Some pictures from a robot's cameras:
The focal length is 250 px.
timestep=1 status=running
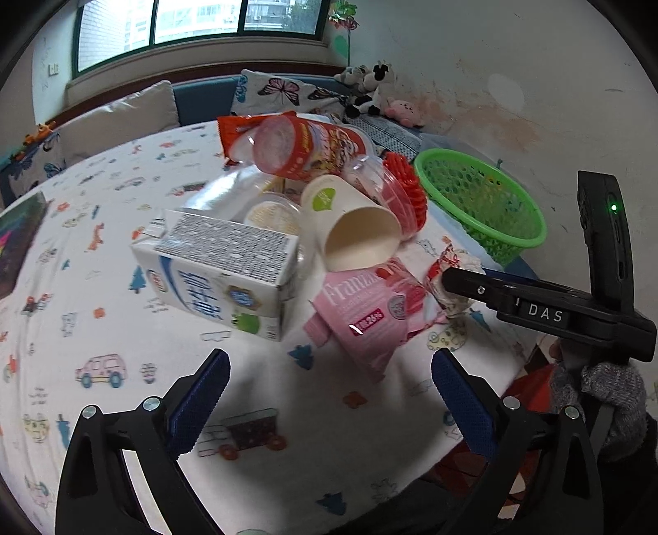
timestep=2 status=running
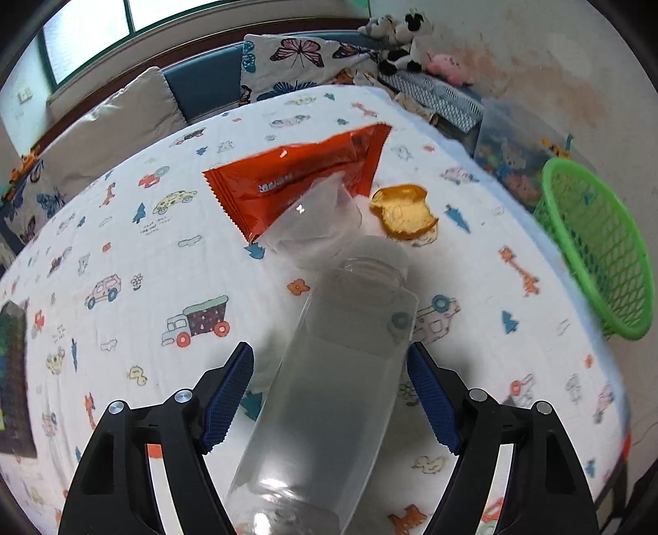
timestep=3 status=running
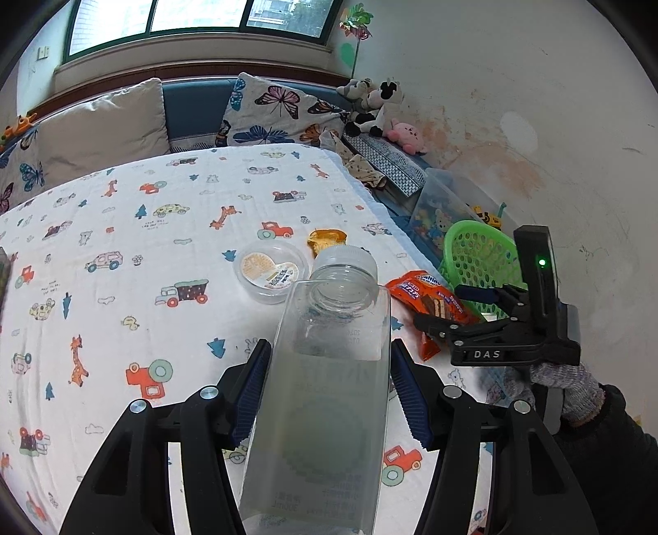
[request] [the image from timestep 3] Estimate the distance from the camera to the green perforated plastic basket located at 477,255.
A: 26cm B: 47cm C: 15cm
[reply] B
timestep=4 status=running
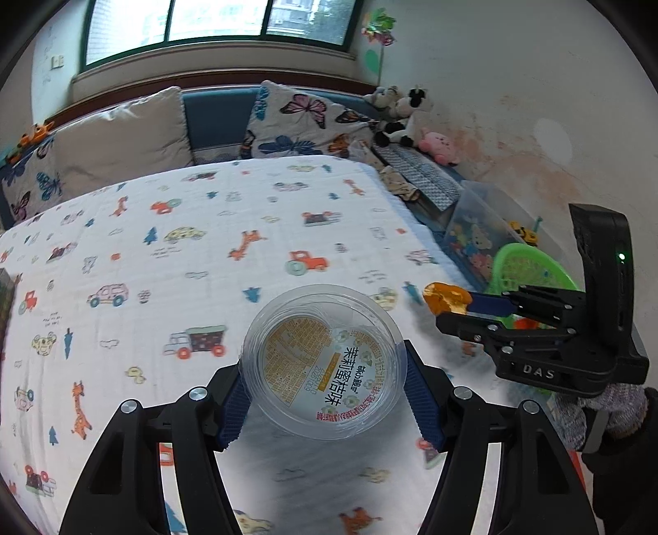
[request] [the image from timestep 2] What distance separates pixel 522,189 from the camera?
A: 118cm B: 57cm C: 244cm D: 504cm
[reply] B
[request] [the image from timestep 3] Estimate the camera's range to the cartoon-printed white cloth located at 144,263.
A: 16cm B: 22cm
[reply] B
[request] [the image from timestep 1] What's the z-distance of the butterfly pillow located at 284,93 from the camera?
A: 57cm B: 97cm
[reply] B
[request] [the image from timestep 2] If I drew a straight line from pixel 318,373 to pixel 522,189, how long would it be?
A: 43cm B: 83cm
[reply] B
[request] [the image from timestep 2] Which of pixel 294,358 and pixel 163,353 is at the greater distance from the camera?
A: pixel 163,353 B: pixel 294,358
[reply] A
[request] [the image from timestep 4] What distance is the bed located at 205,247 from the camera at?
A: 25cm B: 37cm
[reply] A
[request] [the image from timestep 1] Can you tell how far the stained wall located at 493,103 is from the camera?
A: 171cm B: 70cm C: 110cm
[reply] B
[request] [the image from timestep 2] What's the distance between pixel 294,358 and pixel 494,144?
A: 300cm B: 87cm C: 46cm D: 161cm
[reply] B
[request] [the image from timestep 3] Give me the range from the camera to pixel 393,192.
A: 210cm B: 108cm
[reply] B
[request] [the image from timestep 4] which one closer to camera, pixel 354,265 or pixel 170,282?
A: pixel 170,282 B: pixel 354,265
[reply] A
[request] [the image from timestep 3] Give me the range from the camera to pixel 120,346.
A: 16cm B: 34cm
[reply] A
